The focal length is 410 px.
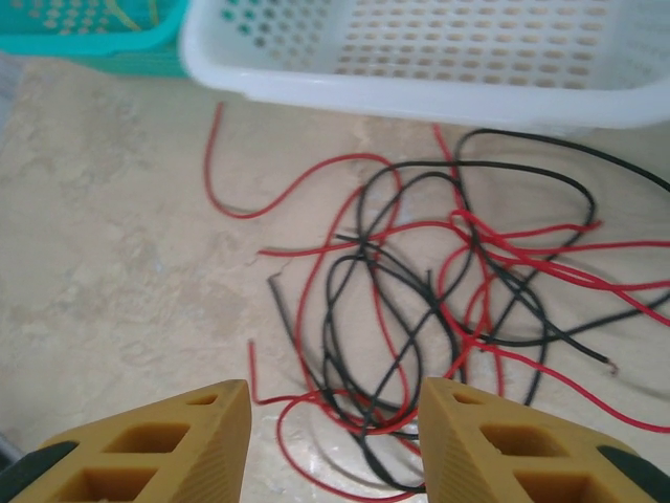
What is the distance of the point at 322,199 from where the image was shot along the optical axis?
307 mm

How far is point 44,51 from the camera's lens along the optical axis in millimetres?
311

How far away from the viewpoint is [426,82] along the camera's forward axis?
178 mm

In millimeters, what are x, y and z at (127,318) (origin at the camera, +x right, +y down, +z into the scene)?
(-185, 62, 369)

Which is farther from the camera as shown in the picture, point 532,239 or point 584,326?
point 532,239

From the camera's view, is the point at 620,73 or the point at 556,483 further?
the point at 620,73

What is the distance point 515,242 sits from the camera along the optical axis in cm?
24.8

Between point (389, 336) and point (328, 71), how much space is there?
8.01 inches

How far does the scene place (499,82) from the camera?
26.2 cm

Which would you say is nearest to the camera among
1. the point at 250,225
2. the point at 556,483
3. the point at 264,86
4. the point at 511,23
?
the point at 556,483

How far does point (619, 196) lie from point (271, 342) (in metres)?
0.24

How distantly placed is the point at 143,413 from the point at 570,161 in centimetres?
25.6

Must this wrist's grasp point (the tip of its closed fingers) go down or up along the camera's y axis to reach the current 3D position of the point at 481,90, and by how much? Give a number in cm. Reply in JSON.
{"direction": "up", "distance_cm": 9.8}

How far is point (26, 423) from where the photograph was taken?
1.312 feet

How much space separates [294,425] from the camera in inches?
11.23

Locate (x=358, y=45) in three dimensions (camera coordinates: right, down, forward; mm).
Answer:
(20, -154, 311)

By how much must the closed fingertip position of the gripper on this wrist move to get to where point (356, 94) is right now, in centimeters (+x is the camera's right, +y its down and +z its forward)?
(1.0, -10.5, 9.6)

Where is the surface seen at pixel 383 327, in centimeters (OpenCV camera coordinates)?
(3.3, 5.1, 27.0)

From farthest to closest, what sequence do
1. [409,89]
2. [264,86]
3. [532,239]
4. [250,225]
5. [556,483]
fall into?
[250,225] > [532,239] > [264,86] > [409,89] > [556,483]

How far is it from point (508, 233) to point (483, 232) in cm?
1.5

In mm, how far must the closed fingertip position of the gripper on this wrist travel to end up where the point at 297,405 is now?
209

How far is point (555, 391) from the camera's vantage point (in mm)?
226

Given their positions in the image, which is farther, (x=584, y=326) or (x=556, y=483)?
(x=584, y=326)

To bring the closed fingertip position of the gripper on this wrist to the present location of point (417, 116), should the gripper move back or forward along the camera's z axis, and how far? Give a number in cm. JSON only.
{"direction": "forward", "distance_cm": 8.8}

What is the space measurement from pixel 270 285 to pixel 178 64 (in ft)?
0.63

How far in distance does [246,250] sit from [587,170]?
0.24 metres

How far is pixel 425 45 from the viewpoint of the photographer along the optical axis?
28.7 centimetres
